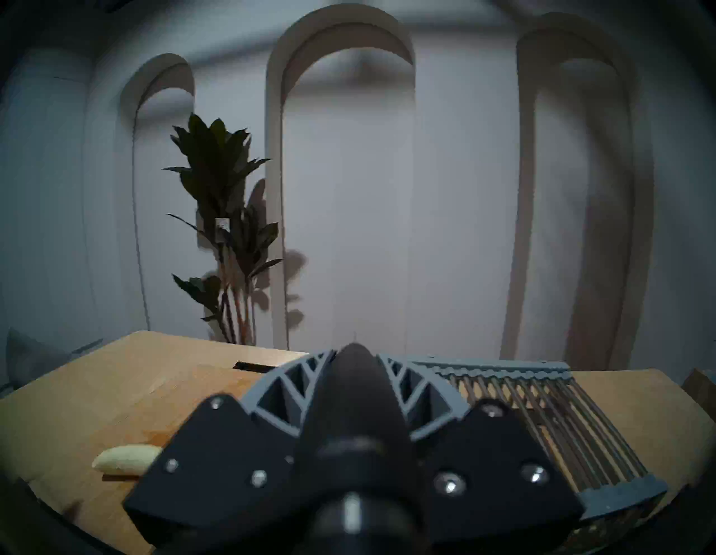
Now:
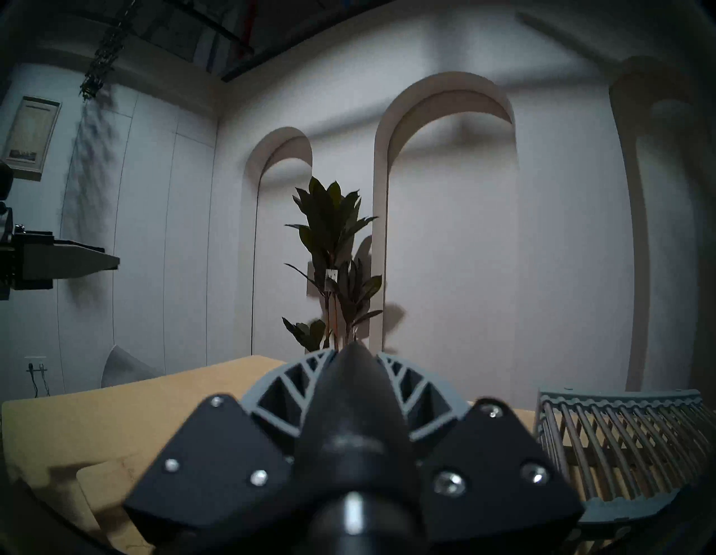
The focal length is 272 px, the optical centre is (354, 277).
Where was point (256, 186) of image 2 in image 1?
[132, 121]
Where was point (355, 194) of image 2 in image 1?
[243, 132]
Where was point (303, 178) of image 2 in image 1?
[185, 111]
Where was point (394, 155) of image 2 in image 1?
[288, 89]
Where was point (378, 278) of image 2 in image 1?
[275, 225]
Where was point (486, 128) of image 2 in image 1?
[386, 67]
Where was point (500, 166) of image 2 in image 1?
[398, 110]
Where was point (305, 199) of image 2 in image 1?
[185, 139]
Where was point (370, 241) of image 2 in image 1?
[264, 185]
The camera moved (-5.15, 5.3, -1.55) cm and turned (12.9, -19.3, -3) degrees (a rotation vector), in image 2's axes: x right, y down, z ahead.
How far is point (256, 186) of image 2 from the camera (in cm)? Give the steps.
Same point in image 1: (132, 121)
Lens distortion: too large to triangulate
Depth ≈ 241.2 cm
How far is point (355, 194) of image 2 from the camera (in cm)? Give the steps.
Same point in image 1: (243, 132)
Lens distortion: too large to triangulate
Depth ≈ 142.7 cm
